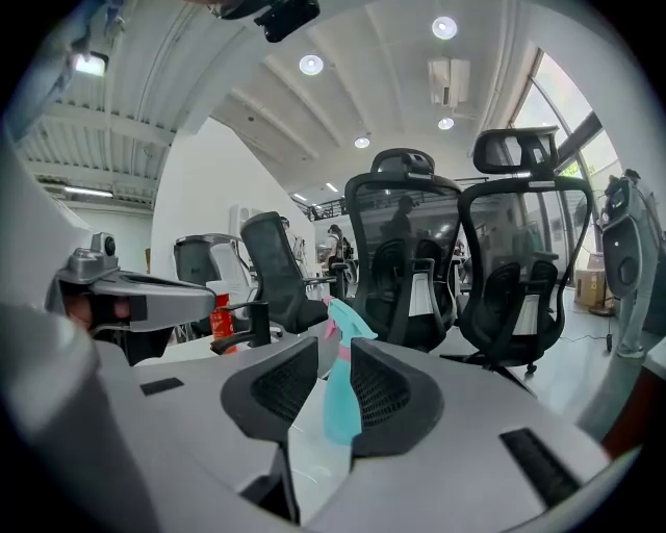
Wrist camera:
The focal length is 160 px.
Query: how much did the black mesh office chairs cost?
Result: can't tell from the photo
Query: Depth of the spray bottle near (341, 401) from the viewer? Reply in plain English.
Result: Looks like 14.1 cm.
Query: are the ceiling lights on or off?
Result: they're on
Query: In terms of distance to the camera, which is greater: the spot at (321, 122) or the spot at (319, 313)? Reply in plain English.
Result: My answer is the spot at (321, 122).
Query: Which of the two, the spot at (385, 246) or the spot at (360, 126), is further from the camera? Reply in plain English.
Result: Looks like the spot at (360, 126).
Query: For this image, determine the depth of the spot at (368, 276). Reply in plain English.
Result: The spot at (368, 276) sits about 61.7 cm away.
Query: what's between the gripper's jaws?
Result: a light blue and pink plastic thing, looks like a spray bottle
